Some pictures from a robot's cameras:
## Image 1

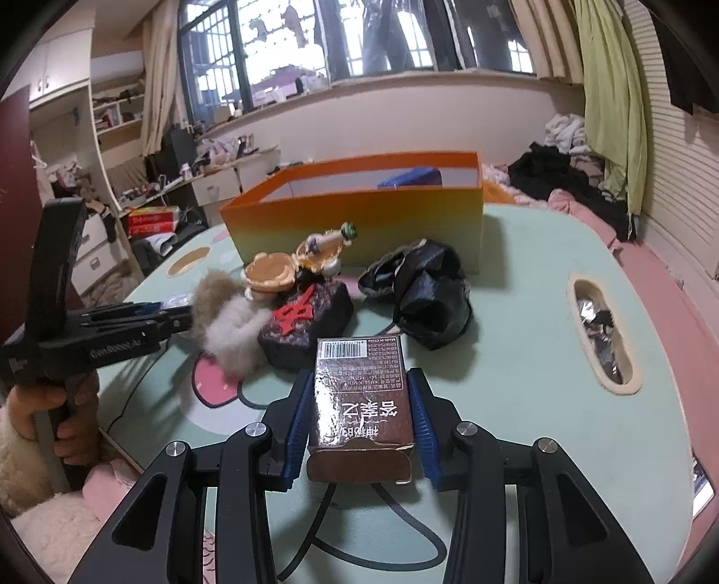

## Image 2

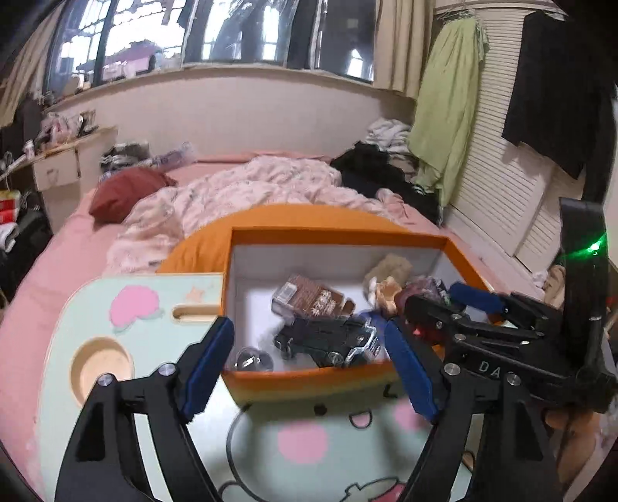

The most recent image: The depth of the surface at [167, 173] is 102.2 centimeters.
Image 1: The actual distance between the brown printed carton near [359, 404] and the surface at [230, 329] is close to 9.9 centimeters.
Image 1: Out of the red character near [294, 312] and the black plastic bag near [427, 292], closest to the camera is the black plastic bag.
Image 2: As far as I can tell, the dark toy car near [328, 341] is 14.2 centimeters from the camera.
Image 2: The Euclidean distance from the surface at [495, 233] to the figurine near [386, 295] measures 101.0 centimeters.
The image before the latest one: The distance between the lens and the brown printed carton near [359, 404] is 10.2 centimeters.
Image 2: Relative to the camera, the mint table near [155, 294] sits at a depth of 20.4 centimeters.
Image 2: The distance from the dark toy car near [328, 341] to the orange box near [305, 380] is 2.9 centimeters.
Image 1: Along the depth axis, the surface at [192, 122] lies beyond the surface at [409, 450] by 144.7 centimeters.
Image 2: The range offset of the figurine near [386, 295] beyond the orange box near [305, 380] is 7.4 centimeters.
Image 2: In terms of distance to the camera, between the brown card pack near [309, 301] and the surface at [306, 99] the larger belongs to the surface at [306, 99].
